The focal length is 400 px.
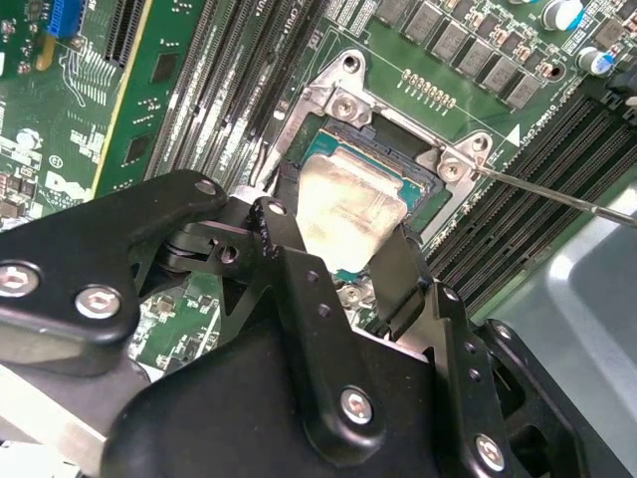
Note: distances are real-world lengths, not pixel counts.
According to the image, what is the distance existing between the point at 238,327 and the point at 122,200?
0.04 m

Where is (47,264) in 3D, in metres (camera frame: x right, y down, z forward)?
(-0.042, 0.004, 0.061)

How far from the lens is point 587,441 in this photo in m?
0.09

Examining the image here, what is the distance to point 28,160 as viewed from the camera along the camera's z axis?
0.15 meters

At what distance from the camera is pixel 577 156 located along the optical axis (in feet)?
0.48

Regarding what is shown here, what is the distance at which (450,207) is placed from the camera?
159 millimetres

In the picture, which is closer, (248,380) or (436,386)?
(248,380)

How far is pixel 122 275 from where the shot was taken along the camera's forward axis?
6.7 centimetres

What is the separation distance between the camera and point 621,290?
145 mm

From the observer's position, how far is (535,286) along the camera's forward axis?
176 millimetres

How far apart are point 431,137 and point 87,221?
0.11m

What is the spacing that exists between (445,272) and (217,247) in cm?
11.2

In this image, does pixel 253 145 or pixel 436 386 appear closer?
pixel 436 386

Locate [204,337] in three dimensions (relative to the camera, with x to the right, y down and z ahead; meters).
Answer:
(-0.059, 0.052, 0.206)

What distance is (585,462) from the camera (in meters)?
0.08

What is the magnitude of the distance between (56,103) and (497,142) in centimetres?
16.2

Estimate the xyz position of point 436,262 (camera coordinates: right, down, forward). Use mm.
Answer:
(53, 11, 174)

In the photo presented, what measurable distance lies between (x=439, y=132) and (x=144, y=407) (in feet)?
0.42

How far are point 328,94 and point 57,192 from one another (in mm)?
119

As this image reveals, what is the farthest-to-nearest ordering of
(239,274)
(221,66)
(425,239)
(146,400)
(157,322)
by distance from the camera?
(157,322) > (425,239) > (221,66) > (239,274) > (146,400)

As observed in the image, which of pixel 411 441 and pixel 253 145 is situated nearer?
pixel 411 441

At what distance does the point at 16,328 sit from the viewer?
0.05 metres

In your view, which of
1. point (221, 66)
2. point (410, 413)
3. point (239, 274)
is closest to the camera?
point (410, 413)
